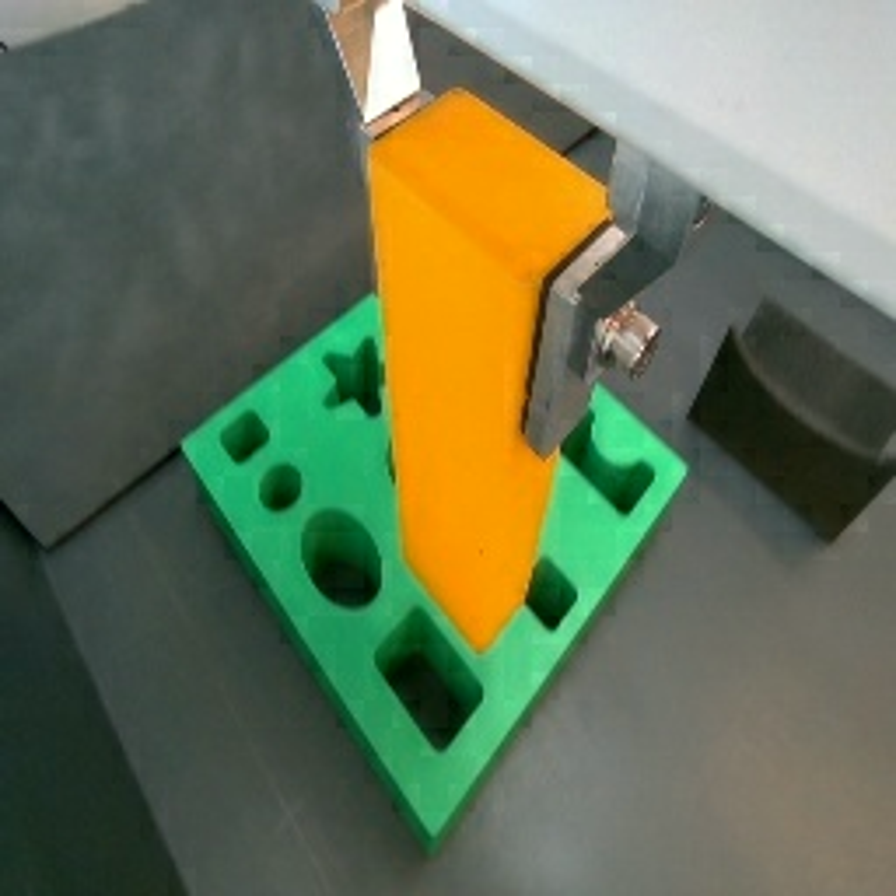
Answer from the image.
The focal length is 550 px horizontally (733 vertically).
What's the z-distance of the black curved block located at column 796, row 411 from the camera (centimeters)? It's roughly 36.4 cm from the lens.
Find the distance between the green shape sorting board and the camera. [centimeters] About 33.3 cm.
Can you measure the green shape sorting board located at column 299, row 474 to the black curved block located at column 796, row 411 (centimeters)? About 32.7 cm.
